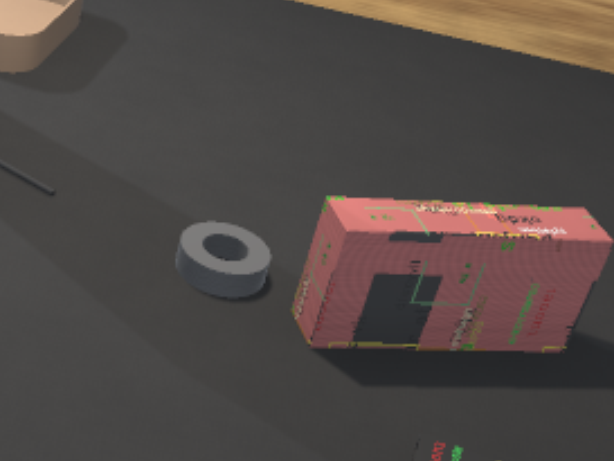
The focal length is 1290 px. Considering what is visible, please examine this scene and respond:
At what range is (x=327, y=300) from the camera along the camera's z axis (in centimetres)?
81.6

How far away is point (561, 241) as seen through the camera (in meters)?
0.847

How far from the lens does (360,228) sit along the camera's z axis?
795 millimetres

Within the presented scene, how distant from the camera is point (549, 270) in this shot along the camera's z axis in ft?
2.818

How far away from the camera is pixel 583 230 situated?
2.831ft

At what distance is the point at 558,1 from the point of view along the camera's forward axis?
1330 mm

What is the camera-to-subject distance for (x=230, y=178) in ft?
3.259

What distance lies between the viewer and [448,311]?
853 millimetres

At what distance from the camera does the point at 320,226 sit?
82.5 centimetres
